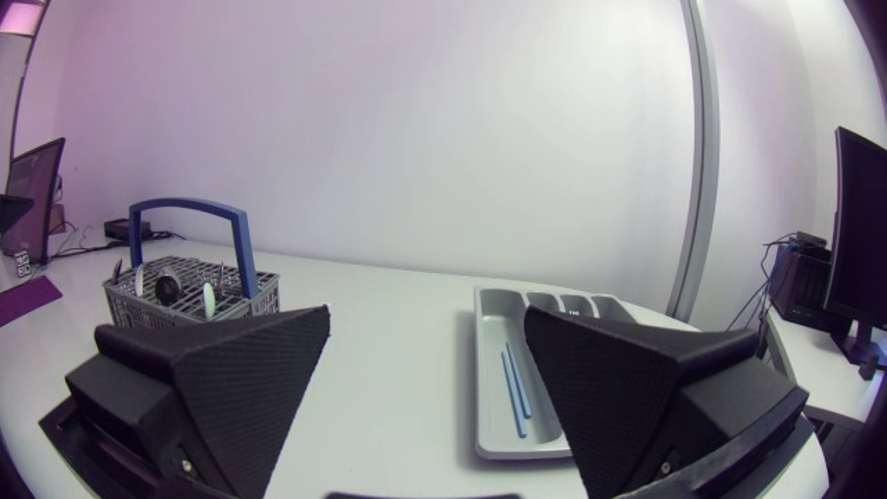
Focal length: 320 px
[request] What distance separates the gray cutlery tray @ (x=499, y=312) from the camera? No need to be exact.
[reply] Approximately 56 cm.
